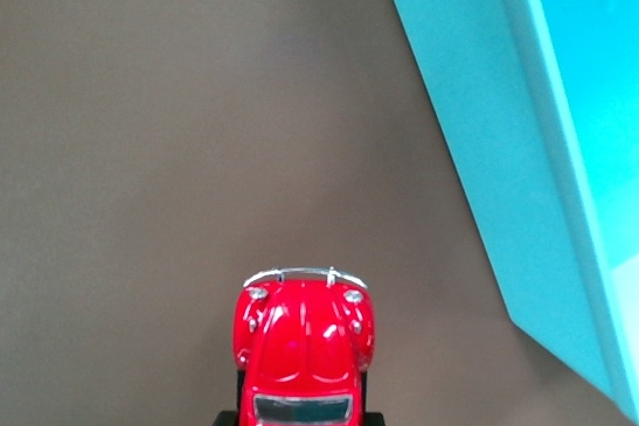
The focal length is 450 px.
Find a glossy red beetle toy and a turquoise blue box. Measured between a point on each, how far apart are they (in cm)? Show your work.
Glossy red beetle toy: pixel (304, 320), depth: about 13.9 cm
Turquoise blue box: pixel (575, 153), depth: about 14.1 cm
Gap across the image: about 10.0 cm
Depth gap = 14.1 - 13.9 = 0.2 cm
Total distance = sqrt(gap across the image^2 + depth gap^2) = sqrt(10.0^2 + 0.2^2) = 10.0 cm
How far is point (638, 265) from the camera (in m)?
0.298
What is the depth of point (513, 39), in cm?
14.0
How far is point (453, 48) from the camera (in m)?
0.178
